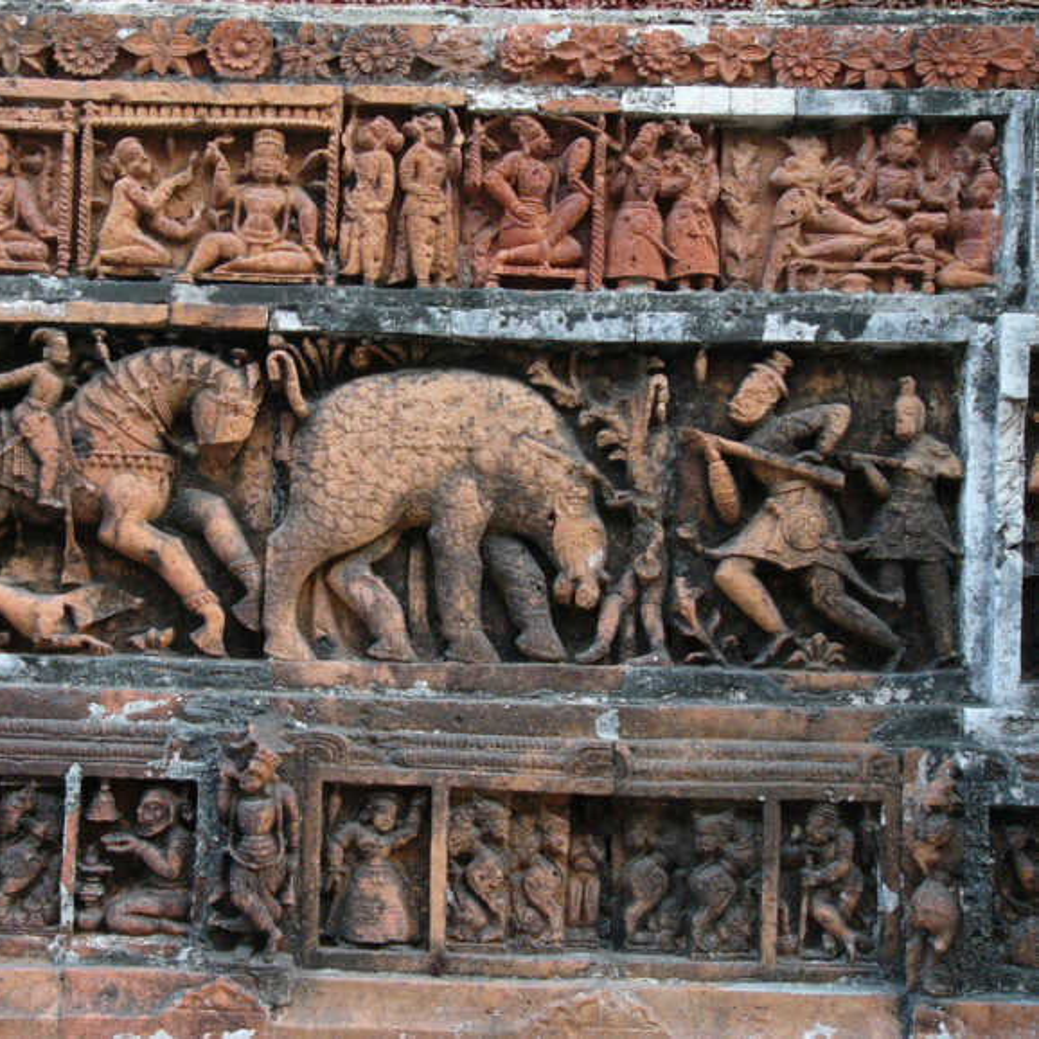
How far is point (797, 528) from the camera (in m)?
2.77
